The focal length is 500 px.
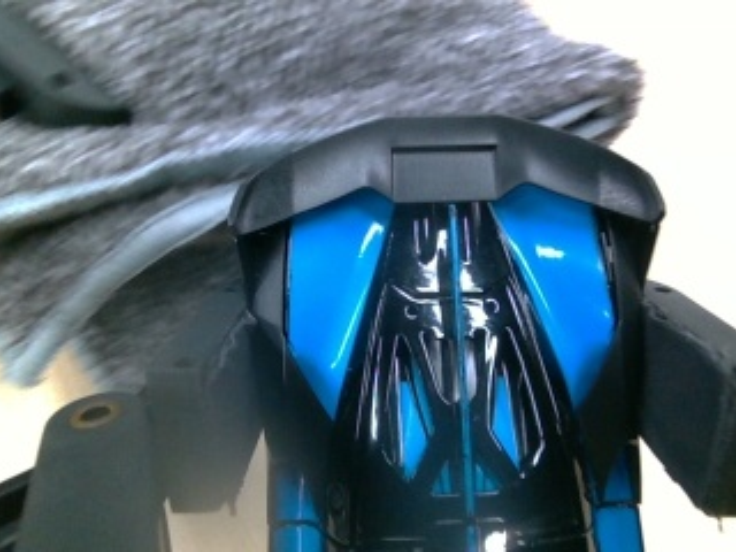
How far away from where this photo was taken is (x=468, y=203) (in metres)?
0.08

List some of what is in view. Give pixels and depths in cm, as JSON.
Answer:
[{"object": "car", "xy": [449, 286], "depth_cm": 7.5}, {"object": "cloth", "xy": [254, 70], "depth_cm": 9.8}]

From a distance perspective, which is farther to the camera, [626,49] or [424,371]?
[626,49]

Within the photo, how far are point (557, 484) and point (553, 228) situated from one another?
3.8 centimetres

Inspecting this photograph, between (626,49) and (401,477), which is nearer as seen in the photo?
(401,477)

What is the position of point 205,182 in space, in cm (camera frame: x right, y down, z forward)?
(-3.0, -1.7, 9.4)

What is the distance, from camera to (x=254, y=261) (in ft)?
0.26

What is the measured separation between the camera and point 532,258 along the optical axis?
74 mm

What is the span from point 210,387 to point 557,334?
0.158ft

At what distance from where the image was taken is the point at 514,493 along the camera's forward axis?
0.07 meters

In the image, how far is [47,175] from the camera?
3.48 inches

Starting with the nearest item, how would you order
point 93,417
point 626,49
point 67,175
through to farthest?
point 93,417, point 67,175, point 626,49

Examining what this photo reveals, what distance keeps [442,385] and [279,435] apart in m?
0.03

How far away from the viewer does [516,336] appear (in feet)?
0.24

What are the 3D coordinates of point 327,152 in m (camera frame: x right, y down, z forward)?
(-0.006, -0.019, 0.078)

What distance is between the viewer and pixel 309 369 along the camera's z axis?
0.249 ft

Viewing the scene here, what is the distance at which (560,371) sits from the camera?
7.2 centimetres

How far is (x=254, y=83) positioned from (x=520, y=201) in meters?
0.06
